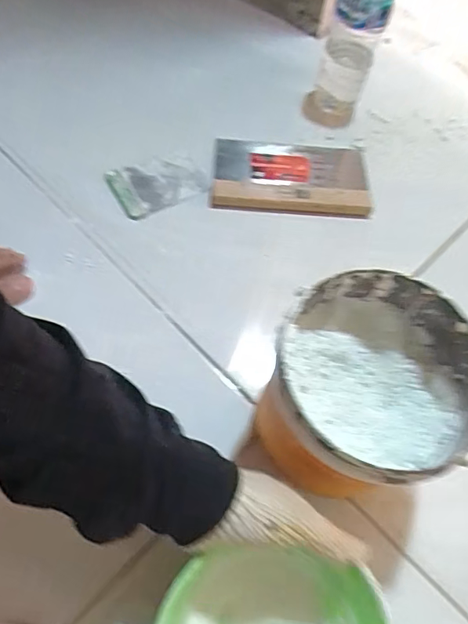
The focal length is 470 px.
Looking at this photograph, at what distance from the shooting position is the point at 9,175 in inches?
23.41

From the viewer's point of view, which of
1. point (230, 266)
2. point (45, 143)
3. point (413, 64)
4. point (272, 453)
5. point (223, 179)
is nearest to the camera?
point (272, 453)

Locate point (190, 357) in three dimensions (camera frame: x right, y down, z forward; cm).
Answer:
(-4.6, 4.8, 50.1)

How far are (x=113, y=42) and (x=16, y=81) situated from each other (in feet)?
0.70

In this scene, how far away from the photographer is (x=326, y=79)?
663 millimetres

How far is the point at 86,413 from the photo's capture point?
274 mm

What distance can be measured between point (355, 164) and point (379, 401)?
35.9cm

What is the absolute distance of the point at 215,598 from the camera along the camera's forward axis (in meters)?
0.37

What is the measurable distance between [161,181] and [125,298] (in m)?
0.17

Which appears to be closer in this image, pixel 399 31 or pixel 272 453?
pixel 272 453

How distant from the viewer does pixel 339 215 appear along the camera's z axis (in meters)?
0.60

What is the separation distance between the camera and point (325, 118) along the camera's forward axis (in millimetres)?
671

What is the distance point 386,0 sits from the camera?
0.52 m

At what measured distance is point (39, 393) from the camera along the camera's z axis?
0.26 meters

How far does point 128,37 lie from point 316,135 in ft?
0.94

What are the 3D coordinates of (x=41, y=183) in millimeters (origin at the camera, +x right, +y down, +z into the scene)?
(-242, -161, 595)

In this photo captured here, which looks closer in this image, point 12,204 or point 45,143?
point 12,204

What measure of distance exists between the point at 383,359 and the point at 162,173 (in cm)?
36.9

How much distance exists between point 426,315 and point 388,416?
8.8 cm

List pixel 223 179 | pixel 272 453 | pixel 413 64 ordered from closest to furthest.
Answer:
pixel 272 453 → pixel 223 179 → pixel 413 64

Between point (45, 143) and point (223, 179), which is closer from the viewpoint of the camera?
point (223, 179)

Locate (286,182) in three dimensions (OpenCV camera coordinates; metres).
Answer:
(0.067, -0.166, 0.606)

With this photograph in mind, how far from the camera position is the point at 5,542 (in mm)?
426
